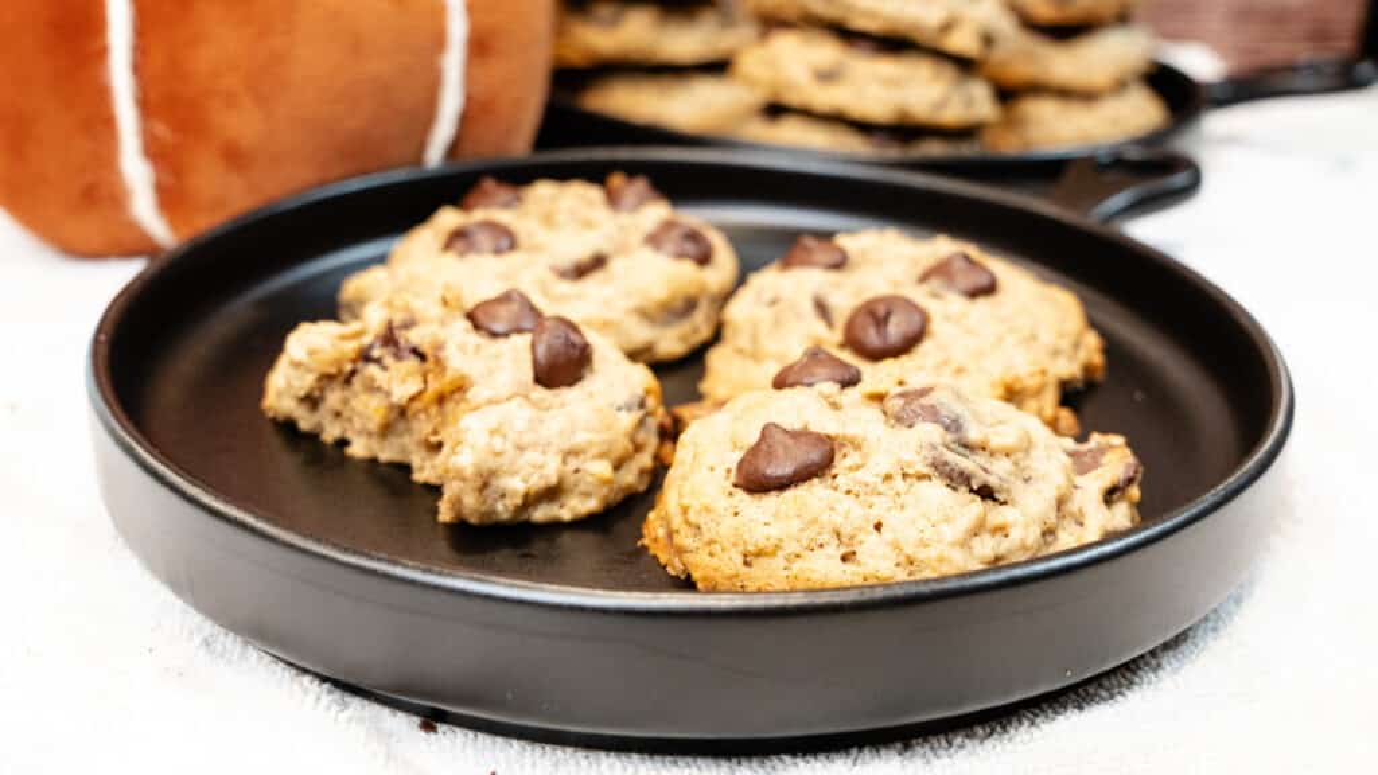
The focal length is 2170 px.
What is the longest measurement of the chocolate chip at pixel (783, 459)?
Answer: 1.4 cm
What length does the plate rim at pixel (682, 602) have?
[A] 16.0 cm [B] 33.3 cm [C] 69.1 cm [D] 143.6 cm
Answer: A
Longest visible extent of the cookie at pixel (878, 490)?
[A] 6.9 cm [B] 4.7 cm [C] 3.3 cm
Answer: A
